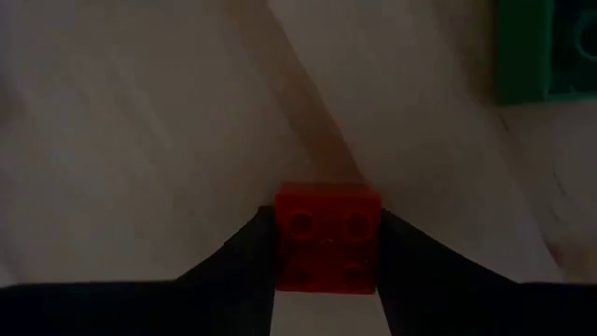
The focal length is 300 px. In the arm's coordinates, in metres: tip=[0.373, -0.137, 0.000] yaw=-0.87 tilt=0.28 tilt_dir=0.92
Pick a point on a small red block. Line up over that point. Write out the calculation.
Small red block: pixel (328, 214)
Where the gripper would land: (328, 223)
Offset right in the picture ≈ -0.001 m
Offset up in the picture ≈ 0.008 m
Picture right, in the arm's axes = (cos(yaw), sin(yaw)) = (cos(-0.87), sin(-0.87)) = (0.645, -0.764)
Picture up, in the arm's axes = (-sin(yaw), cos(yaw)) = (0.764, 0.645)
Move = offset right × picture right + offset up × picture up = -0.001 × (0.645, -0.764) + 0.008 × (0.764, 0.645) = (0.005, 0.006) m
Goal = tip + move = (0.373, -0.137) + (0.005, 0.006) = (0.378, -0.131) m
Length of the move = √(0.005² + 0.006²) = 0.008 m
Lined up before moving (within 0.02 m)? 0.008 < 0.02, so yes
